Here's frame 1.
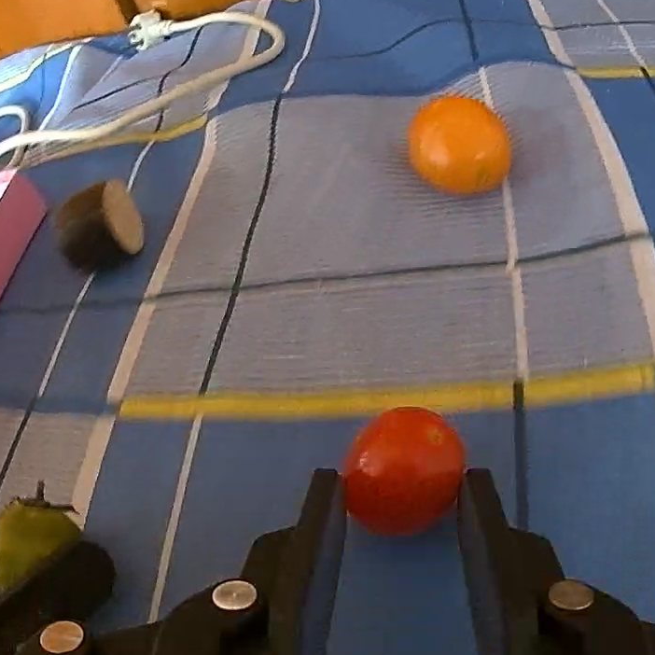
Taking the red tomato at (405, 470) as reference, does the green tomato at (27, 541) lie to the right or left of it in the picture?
left
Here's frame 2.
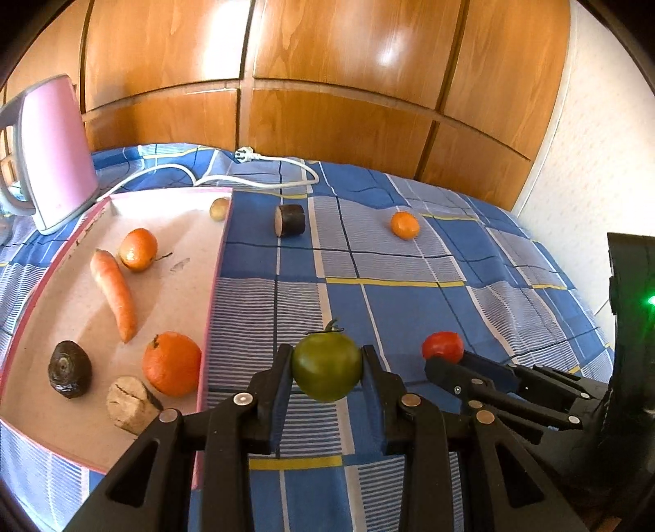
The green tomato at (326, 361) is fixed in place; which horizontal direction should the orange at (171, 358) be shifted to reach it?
right
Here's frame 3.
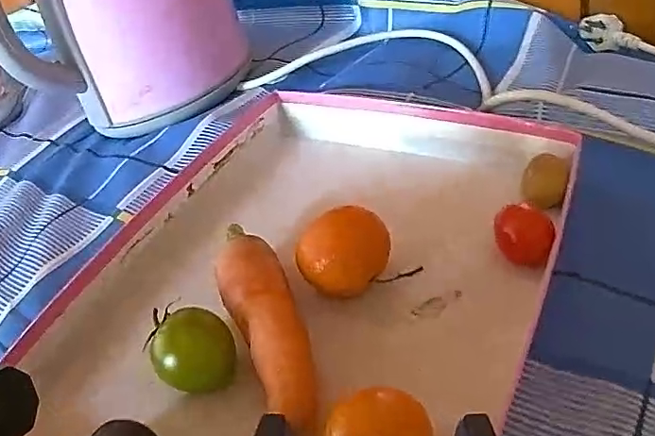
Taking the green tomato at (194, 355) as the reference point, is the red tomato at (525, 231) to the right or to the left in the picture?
right
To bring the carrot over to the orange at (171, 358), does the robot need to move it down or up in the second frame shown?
down
